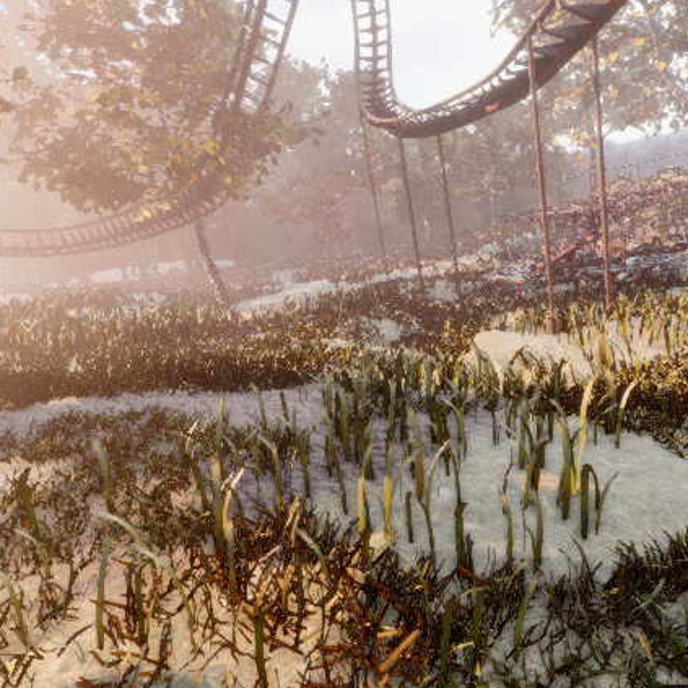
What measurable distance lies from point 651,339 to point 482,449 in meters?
9.16

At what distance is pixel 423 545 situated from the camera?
16.4 feet

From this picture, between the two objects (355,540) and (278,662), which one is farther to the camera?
(355,540)

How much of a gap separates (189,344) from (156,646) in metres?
18.4

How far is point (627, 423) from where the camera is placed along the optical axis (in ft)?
25.6

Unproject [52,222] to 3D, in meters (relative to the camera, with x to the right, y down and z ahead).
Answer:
(-37.78, -15.63, 68.75)

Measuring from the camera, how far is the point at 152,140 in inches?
1177

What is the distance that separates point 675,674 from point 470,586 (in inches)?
56.3

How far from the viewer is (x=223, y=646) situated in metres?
3.52

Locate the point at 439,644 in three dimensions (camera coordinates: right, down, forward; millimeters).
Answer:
(638, 2006, 3349)

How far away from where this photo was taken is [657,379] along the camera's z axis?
1131 cm

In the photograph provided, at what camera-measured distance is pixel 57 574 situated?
193 inches

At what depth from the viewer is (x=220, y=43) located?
103ft

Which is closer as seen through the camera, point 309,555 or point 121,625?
point 121,625

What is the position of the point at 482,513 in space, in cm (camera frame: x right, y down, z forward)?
(150, 185, 556)

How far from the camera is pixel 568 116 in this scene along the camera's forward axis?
238ft

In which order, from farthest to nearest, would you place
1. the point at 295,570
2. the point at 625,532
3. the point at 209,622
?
the point at 625,532 → the point at 295,570 → the point at 209,622

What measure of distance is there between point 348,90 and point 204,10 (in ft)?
182

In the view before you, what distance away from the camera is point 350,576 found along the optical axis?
4.48 metres

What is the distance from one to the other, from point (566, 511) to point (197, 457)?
5177mm

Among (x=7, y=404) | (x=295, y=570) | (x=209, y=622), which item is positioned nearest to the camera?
(x=209, y=622)

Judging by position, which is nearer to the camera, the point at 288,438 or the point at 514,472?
the point at 514,472

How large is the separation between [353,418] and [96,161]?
27.9 metres
